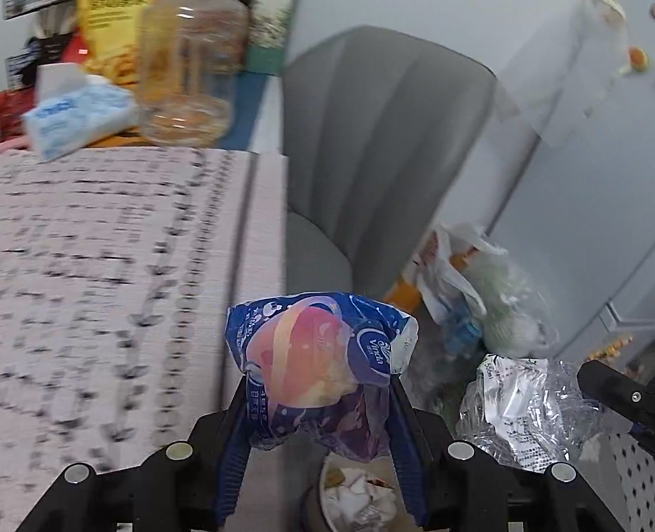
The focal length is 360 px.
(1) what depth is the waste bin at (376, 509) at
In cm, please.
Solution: It's roughly 58.9 cm from the lens.
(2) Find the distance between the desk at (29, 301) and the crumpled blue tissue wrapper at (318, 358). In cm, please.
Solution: I get 22.6 cm.
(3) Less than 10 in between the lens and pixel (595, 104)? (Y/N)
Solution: N
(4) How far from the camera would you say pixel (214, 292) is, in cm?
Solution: Close to 23.7 cm.
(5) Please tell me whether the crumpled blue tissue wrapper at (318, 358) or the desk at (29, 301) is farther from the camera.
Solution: The more distant is the desk.
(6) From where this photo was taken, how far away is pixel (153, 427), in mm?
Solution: Estimated at 160 mm.
